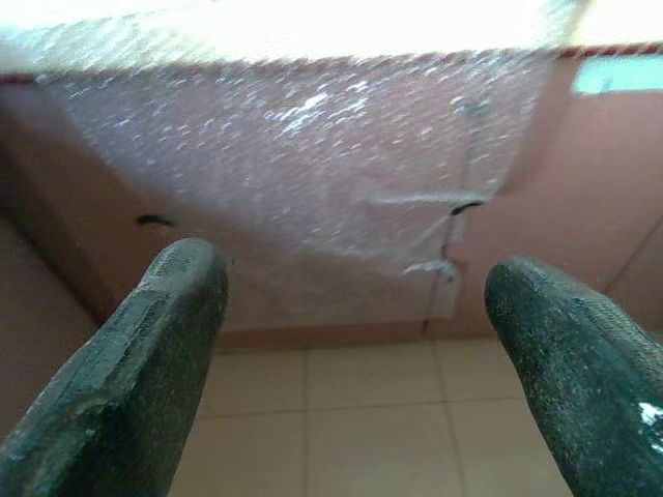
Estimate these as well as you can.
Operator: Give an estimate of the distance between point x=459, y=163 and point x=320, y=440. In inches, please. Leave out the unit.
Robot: 24.7
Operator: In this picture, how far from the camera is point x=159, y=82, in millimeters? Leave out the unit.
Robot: 407
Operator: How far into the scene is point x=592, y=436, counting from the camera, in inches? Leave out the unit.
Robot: 2.6
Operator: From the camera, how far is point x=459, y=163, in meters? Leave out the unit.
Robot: 0.471
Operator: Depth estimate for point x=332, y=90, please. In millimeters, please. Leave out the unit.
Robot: 404
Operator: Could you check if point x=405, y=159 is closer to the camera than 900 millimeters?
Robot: yes
